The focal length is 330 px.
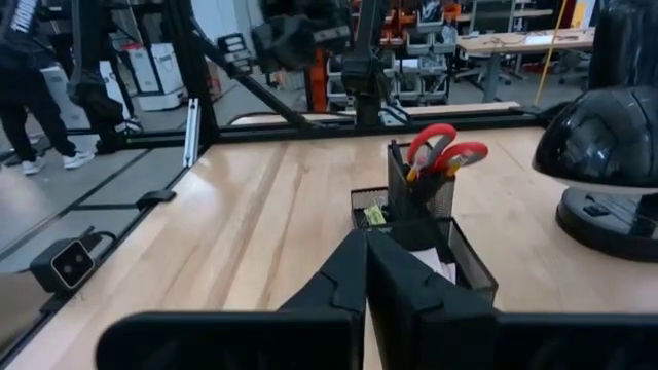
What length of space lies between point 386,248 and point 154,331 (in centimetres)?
6.3

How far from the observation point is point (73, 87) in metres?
0.683

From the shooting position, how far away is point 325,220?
18.35 inches

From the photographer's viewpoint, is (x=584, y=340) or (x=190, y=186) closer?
(x=584, y=340)

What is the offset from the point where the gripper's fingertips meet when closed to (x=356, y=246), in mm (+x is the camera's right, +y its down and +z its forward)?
(-4, -2, -18)

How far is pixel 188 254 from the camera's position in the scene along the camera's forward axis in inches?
16.85

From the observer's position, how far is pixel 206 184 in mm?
589

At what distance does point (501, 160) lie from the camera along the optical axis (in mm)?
571

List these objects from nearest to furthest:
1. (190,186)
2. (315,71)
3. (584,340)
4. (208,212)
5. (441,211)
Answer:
(584,340)
(441,211)
(208,212)
(190,186)
(315,71)

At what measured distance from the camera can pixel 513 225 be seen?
422 mm

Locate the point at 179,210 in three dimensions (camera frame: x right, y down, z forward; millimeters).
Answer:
(-237, 38, 523)

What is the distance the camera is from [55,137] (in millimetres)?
2780

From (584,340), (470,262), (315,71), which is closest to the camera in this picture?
(584,340)

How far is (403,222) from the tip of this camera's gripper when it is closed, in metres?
0.257

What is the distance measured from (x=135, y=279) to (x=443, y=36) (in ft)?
6.768

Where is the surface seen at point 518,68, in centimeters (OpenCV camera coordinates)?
(205.8, -128.5, 365.4)

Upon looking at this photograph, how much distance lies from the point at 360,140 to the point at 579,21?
266.5cm

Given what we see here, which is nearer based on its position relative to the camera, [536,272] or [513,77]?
[536,272]

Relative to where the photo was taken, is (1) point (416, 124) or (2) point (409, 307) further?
(1) point (416, 124)

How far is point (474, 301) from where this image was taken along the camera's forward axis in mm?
61

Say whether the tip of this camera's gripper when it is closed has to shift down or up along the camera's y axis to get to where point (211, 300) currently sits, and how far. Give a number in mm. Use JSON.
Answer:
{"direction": "down", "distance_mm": 105}

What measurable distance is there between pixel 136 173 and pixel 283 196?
2726 millimetres

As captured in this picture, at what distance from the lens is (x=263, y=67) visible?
0.416 meters

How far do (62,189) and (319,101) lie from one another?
2134mm

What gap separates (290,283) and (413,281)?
32.0 centimetres

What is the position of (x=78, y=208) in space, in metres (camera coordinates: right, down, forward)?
(-1.731, 0.155, 2.284)

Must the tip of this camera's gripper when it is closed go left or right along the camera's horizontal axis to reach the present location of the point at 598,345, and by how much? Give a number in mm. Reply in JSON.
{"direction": "right", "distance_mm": 18}
